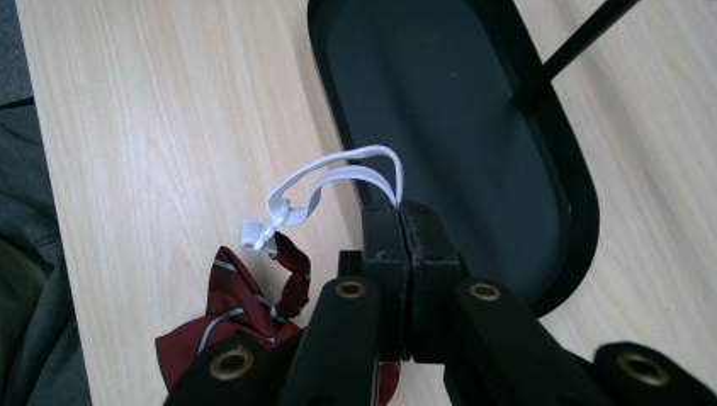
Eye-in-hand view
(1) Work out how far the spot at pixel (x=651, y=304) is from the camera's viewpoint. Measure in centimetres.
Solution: Maybe 27.0 centimeters.
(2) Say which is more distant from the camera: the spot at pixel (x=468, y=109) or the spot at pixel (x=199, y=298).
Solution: Looks like the spot at pixel (x=468, y=109).
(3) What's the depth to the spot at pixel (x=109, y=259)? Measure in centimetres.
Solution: I'd estimate 24.7 centimeters.
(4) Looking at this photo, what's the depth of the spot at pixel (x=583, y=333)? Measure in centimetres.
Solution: About 26.2 centimeters.
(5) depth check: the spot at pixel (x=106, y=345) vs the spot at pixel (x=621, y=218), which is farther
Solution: That's the spot at pixel (x=621, y=218).
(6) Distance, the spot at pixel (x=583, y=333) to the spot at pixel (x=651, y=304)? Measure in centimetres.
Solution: 5.8 centimeters or so.
